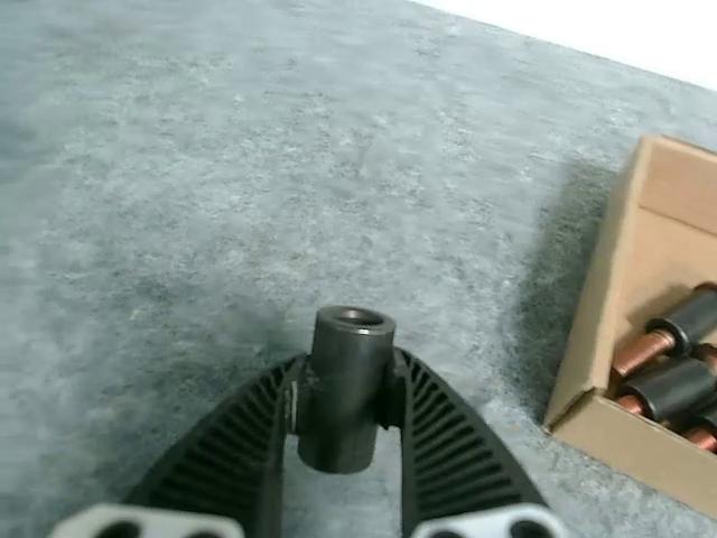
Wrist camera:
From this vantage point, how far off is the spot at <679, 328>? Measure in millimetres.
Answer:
206
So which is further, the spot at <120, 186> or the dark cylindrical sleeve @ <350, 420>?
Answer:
spot at <120, 186>
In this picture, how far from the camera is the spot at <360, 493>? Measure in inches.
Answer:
7
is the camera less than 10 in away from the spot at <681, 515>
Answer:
yep
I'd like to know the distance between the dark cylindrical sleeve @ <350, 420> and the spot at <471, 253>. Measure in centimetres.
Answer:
14
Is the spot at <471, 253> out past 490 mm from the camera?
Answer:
nope
